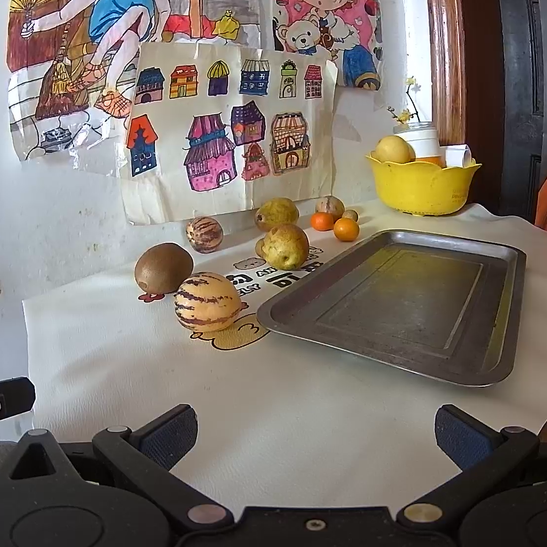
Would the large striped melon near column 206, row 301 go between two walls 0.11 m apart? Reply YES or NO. YES.
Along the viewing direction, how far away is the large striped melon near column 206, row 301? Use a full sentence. The large striped melon near column 206, row 301 sits 0.278 m from the camera.
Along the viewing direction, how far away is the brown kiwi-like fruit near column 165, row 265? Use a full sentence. The camera is separated from the brown kiwi-like fruit near column 165, row 265 by 0.358 m.
